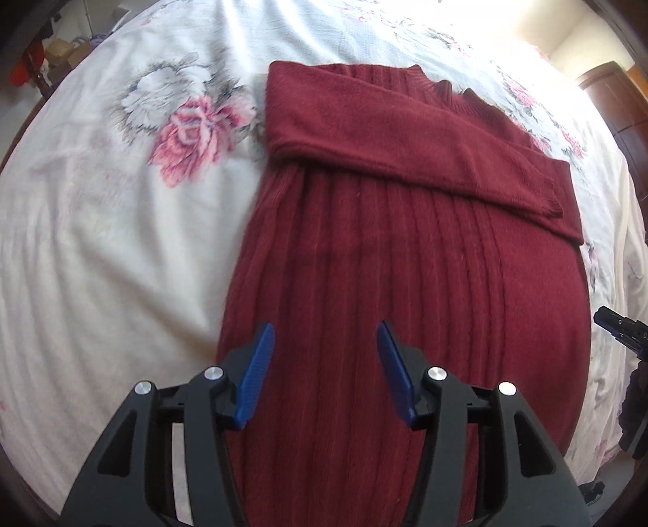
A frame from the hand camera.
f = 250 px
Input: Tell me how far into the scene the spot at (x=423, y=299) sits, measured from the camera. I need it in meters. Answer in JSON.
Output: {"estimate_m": 0.168}
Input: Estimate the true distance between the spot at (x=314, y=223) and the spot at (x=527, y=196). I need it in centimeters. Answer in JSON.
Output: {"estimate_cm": 28.7}
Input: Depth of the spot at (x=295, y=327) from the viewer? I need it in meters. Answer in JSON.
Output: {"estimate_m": 0.149}
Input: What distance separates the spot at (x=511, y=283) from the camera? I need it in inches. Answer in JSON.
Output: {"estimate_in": 7.5}
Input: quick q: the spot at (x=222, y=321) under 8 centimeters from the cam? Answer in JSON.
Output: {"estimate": false}
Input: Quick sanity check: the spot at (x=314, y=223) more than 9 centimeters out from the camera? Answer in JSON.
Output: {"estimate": true}
